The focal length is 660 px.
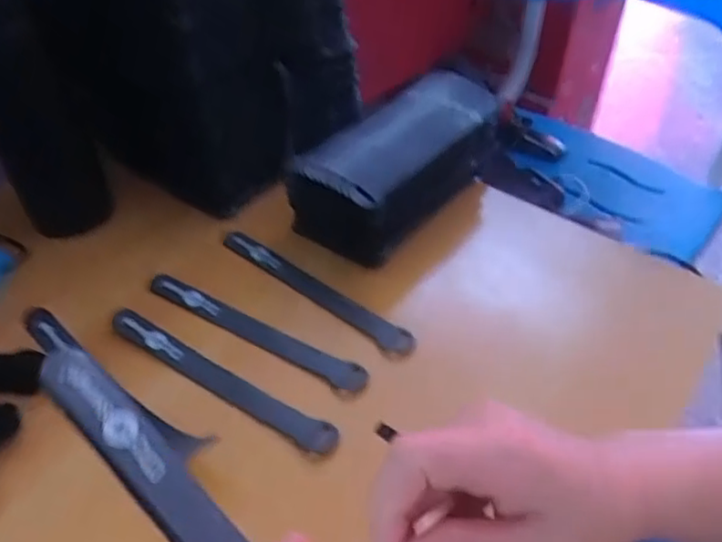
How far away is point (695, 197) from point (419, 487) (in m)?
0.739

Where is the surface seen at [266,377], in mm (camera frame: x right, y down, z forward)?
(-67, 76, 471)

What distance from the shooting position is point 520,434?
0.241m

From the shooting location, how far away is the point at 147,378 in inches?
18.92

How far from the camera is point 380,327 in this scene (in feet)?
1.617

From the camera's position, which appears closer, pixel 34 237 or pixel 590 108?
pixel 34 237

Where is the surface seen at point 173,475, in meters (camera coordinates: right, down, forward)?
(-0.072, 0.079, 0.258)

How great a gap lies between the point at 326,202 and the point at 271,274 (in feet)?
0.260

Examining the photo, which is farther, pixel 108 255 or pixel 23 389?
pixel 108 255

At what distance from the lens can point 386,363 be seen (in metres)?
0.478

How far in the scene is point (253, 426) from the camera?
1.450 ft

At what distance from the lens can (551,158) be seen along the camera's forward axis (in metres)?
0.860

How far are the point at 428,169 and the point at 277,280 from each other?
0.173 m

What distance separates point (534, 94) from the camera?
1441 mm

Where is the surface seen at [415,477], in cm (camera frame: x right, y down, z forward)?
(1.8, 6.9, 22.1)

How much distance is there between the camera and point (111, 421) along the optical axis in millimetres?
264

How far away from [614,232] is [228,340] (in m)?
0.448

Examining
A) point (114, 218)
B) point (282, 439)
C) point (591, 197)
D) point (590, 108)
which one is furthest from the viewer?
point (590, 108)

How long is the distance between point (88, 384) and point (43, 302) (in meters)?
0.324

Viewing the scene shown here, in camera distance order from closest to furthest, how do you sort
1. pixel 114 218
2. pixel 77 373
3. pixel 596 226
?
pixel 77 373 < pixel 114 218 < pixel 596 226

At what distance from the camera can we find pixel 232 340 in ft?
1.637

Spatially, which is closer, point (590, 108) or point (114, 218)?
point (114, 218)

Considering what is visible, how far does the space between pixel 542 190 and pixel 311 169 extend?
0.355 metres
